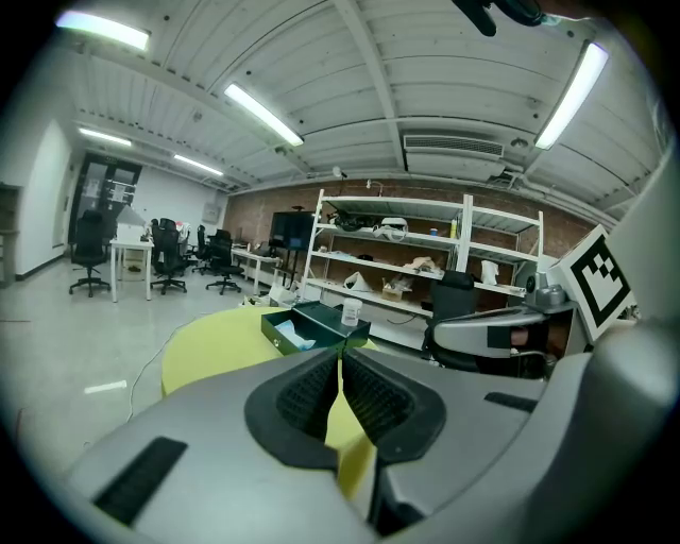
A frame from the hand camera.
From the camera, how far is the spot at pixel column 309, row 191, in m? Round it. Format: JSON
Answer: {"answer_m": 3.46}
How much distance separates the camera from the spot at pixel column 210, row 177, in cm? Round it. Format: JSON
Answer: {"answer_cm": 400}
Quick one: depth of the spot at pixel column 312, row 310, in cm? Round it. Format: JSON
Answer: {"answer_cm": 57}
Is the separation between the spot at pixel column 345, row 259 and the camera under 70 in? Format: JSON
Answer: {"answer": false}
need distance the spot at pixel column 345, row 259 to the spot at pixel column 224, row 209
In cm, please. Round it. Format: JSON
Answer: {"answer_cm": 566}
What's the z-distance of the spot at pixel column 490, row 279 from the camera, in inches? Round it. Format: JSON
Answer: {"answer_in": 60}
